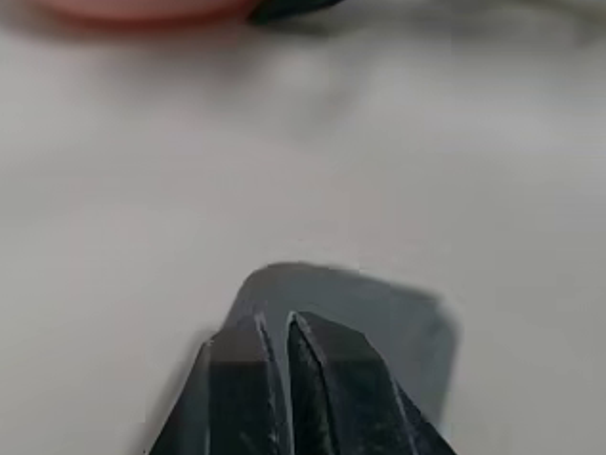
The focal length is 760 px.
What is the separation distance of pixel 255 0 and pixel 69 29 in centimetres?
8.7

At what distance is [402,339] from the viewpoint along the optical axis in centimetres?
20.2

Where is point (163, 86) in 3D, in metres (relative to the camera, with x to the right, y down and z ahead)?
(-0.058, -0.058, 0.310)

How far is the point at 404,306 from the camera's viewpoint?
211 mm

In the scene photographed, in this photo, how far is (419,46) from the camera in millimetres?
329

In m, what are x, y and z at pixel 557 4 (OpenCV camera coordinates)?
(0.111, -0.098, 0.354)

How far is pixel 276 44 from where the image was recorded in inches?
13.12

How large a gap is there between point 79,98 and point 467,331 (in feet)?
0.61

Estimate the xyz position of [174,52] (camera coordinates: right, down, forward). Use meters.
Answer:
(-0.056, -0.076, 0.329)

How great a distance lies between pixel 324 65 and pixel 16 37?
146 millimetres

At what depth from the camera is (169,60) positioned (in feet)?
1.07

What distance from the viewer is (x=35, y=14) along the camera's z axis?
0.36 m

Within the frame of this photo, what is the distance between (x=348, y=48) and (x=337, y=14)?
3.2 centimetres

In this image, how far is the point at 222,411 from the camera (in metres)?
0.07

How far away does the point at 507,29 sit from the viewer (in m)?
0.34

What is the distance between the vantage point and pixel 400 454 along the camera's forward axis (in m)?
0.07
